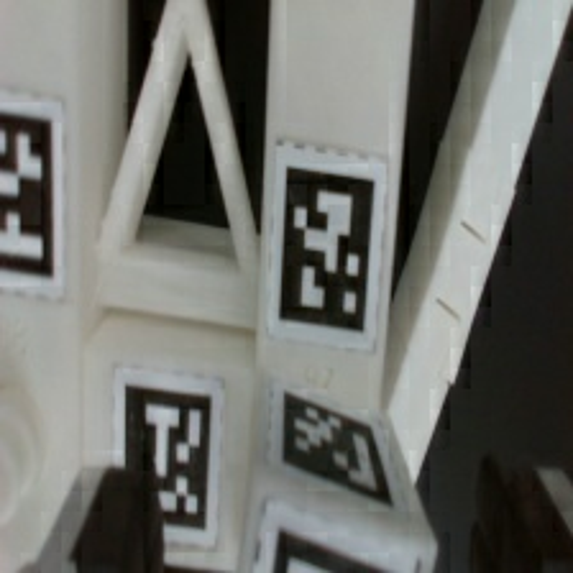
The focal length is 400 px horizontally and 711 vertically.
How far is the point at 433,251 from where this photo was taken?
16.7 cm

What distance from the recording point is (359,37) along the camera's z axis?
0.278 feet

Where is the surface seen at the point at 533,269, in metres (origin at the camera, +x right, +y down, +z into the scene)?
(0.112, -0.003, 0.188)

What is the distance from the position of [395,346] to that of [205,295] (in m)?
0.10

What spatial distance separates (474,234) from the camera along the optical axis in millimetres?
162

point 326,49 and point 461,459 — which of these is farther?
point 461,459

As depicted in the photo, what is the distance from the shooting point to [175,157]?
0.587ft

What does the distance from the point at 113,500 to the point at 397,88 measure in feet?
0.24

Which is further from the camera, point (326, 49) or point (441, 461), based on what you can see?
point (441, 461)

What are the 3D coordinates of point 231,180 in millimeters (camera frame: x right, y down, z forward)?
(-14, -14, 96)

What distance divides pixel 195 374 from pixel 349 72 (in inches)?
2.01

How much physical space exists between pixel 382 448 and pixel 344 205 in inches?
1.19

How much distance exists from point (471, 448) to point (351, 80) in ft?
0.50

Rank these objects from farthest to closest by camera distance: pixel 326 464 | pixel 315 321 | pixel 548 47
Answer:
pixel 548 47, pixel 315 321, pixel 326 464

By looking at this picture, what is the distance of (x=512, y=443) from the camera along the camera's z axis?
0.653ft

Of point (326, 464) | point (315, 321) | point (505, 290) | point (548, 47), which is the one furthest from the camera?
point (505, 290)

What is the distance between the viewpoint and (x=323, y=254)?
0.296ft

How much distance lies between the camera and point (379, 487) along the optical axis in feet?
0.23

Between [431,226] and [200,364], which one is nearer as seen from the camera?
[200,364]

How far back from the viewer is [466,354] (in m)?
0.19

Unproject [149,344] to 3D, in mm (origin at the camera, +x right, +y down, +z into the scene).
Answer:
(-33, 8, 94)

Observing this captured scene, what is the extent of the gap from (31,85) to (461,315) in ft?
0.49

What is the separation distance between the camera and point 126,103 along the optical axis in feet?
0.37
